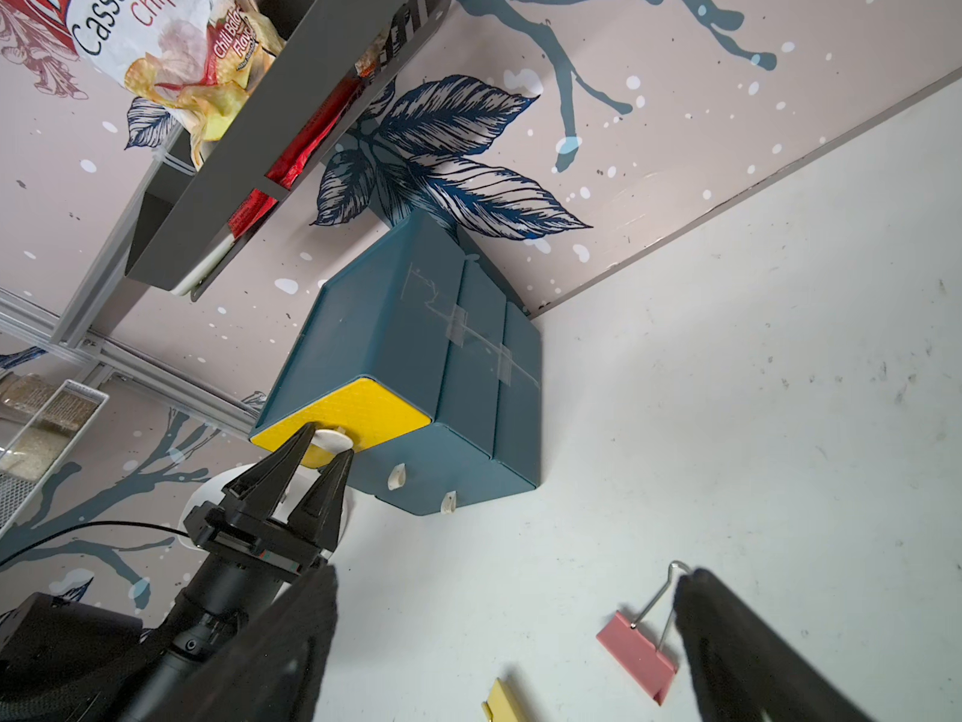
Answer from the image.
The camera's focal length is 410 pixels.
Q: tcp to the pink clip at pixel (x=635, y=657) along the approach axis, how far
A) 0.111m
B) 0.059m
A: A
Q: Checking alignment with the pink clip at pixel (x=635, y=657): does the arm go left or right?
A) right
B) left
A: A
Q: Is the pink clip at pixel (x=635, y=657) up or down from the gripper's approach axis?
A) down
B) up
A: A
